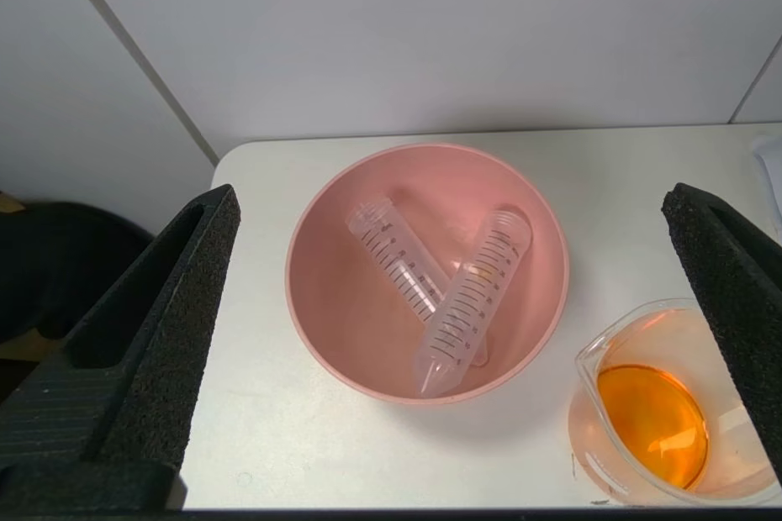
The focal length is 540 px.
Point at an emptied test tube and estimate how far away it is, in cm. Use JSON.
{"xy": [478, 286], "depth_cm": 29.5}
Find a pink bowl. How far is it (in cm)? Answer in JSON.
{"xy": [444, 181], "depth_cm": 34.0}
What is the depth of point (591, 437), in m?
0.27
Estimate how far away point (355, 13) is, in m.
0.32
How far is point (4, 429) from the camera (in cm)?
6.4
